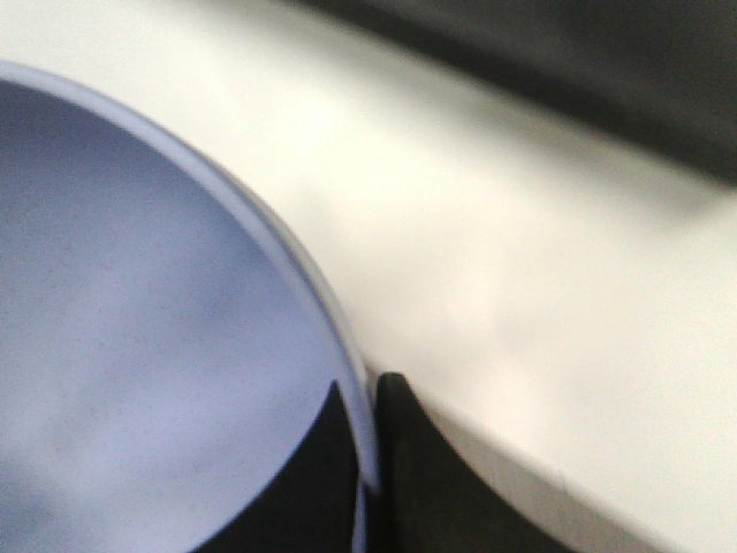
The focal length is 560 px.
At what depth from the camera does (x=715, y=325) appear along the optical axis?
33.4 centimetres

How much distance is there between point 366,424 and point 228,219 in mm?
58

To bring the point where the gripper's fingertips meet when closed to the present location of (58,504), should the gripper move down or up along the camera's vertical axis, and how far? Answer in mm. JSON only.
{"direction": "down", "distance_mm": 30}

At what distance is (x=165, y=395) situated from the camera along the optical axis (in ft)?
0.47

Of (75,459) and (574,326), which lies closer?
(75,459)

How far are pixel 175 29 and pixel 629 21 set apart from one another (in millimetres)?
329

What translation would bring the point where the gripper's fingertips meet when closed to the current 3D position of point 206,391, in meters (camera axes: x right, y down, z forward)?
(-0.042, 0.000, 0.025)

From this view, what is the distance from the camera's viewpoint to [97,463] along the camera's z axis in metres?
0.15

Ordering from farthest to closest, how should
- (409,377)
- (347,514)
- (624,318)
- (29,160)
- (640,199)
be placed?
(409,377) → (624,318) → (640,199) → (29,160) → (347,514)

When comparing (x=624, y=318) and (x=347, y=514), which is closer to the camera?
(x=347, y=514)

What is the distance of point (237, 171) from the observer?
47.4 centimetres

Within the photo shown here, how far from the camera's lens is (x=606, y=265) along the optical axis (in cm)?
34.9

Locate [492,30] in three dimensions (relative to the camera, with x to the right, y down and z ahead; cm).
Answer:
(5.2, -10.2, 24.8)

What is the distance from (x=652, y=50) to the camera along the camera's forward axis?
23.3 centimetres

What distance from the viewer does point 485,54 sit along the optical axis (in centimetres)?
25.1

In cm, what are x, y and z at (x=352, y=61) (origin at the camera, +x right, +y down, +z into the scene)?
(-1.3, -13.2, 36.7)

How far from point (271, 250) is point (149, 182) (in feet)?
0.10

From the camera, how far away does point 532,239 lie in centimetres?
36.6

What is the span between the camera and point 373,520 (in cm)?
9.9

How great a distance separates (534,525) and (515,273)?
331mm

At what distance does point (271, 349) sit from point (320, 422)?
0.05 m

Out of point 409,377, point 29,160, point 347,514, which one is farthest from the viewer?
point 409,377

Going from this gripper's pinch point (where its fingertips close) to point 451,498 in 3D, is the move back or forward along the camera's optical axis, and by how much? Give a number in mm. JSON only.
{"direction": "back", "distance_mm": 46}

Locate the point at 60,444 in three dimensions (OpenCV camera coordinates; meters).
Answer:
(-0.081, 0.046, 0.147)

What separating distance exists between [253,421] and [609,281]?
280 millimetres

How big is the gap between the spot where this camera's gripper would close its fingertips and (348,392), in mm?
16

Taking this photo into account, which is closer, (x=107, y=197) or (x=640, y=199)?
(x=107, y=197)
